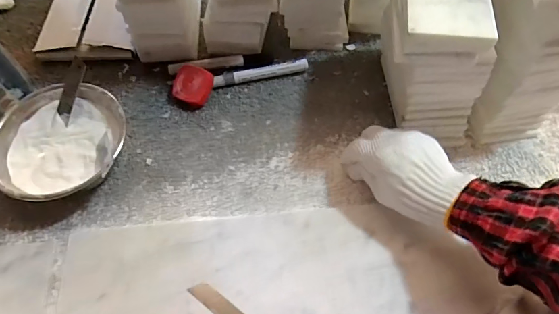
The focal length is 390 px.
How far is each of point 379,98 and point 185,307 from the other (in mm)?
346

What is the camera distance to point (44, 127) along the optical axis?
0.474 metres

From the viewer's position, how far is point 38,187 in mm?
429

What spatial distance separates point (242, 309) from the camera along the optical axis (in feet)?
1.260

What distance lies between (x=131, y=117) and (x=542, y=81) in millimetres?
475

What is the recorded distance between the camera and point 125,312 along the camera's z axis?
0.387m

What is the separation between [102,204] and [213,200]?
0.127m

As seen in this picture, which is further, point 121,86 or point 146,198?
point 121,86

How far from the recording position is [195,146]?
491 millimetres

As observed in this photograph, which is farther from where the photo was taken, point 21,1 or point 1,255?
point 21,1

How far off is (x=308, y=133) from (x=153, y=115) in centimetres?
20.3

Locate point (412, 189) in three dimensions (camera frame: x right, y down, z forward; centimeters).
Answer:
(12.8, 3.1, 38.1)

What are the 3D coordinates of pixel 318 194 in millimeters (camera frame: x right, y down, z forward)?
(45, 44, 455)

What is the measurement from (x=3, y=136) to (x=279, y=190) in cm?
31.8

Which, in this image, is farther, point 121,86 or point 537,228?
point 121,86

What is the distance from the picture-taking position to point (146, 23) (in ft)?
1.612

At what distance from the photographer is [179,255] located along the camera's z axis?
41.2cm

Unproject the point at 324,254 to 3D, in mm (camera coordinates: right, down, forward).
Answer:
(47, 101, 409)

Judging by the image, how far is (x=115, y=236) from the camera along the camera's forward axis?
423 mm

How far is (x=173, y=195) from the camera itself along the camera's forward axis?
458 mm

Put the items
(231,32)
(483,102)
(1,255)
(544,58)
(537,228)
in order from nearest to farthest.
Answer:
(537,228)
(544,58)
(1,255)
(483,102)
(231,32)

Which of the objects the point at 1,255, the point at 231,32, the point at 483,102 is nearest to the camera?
the point at 1,255

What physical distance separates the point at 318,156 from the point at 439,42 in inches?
7.49
